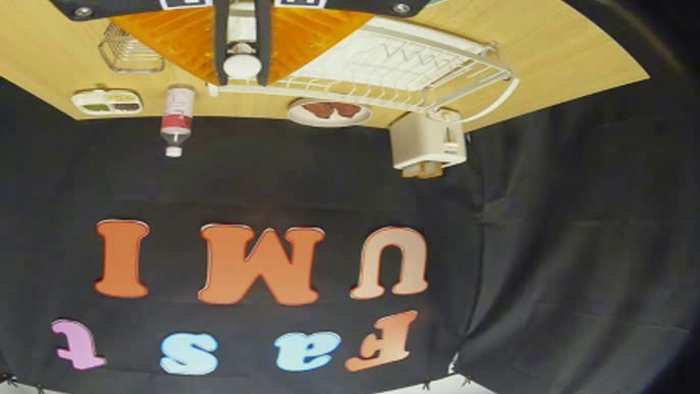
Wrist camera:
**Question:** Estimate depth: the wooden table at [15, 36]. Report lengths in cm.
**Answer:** 23.4 centimeters

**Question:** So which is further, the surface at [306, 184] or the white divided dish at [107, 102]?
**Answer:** the surface at [306, 184]

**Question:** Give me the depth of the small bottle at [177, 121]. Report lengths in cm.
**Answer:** 55.1 centimeters

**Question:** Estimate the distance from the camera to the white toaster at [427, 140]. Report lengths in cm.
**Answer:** 74.0 centimeters

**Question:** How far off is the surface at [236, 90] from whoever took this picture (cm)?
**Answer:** 51.1 centimeters

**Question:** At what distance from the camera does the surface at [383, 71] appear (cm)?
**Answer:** 55.1 centimeters

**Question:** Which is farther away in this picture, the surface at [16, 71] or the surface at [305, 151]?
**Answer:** the surface at [305, 151]

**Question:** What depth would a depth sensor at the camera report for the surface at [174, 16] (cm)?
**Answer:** 7.2 centimeters

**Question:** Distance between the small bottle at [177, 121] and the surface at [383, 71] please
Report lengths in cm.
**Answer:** 39.5 centimeters

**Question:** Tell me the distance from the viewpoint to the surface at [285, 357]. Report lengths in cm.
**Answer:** 91.0 centimeters

